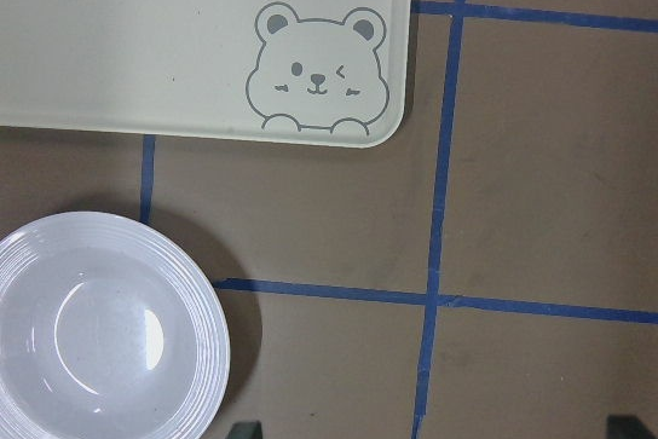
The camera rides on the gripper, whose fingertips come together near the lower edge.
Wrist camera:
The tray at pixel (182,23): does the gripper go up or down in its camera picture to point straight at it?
up
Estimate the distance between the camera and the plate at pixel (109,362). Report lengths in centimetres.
47.5
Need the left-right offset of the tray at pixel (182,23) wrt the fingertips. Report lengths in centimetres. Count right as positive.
-17.9
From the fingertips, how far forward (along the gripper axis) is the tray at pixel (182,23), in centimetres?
31.1
